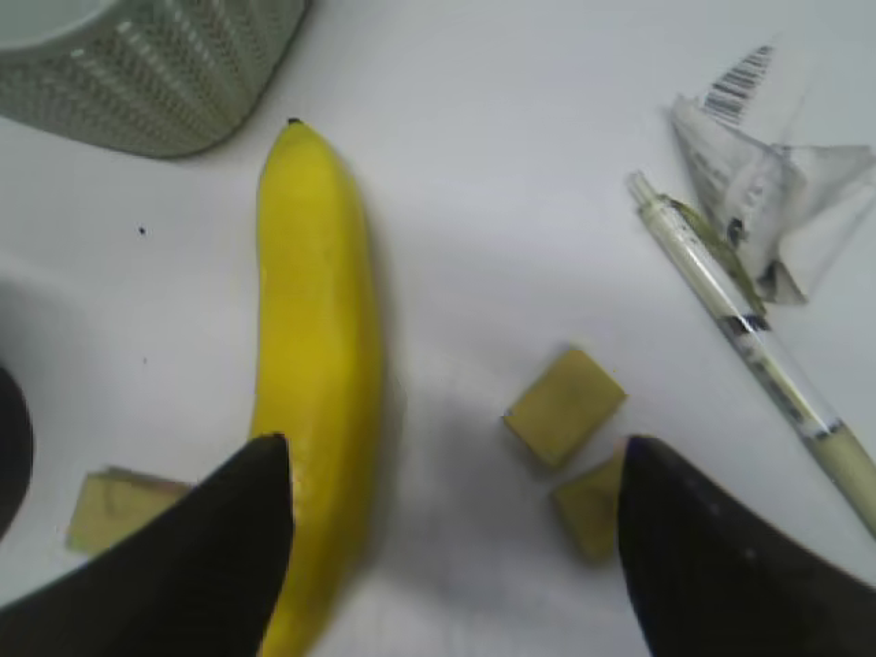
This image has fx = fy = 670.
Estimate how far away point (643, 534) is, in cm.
10.6
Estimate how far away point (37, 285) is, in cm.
22.5
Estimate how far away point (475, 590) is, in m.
0.197
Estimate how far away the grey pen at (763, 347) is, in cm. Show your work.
True span: about 1.1 cm
Edge pixels: (745, 362), (776, 339)
Apparent span = sqrt((776 - 745)^2 + (362 - 339)^2) = 39 px
Distance from the camera = focal length * true span / apparent span = 670 * 1.1 / 39 = 18.9 cm
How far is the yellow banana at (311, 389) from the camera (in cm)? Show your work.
True span: about 3.4 cm
Edge pixels: (258, 388), (381, 392)
Apparent span = sqrt((381 - 258)^2 + (392 - 388)^2) = 123 px
Distance from the camera = focal length * true span / apparent span = 670 * 3.4 / 123 = 18.5 cm
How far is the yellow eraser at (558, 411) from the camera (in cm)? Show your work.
True span: about 3.1 cm
Edge pixels: (527, 443), (601, 370)
Apparent span = sqrt((601 - 527)^2 + (443 - 370)^2) = 104 px
Distance from the camera = focal length * true span / apparent span = 670 * 3.1 / 104 = 20.0 cm
